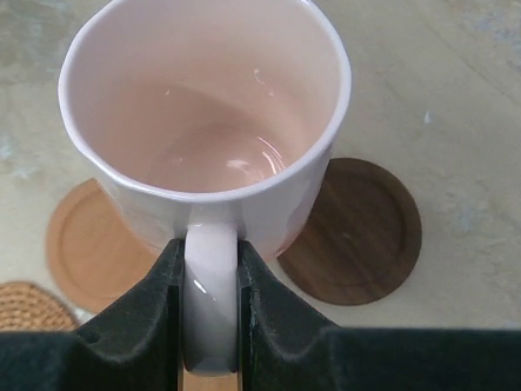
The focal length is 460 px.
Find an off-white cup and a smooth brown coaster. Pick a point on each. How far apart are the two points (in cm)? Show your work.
Off-white cup: at (174, 26), depth ≈ 16.2 cm
Smooth brown coaster: at (356, 247), depth ≈ 28.1 cm
Offset in the image plane ≈ 13.5 cm
Depth offset = 28.1 - 16.2 = 11.9 cm
Distance = √(offset in the image plane² + depth offset²) = √(13.5² + 11.9²) = 18.0 cm
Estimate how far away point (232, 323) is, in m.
0.112
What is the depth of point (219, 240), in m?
0.125
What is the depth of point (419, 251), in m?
0.278
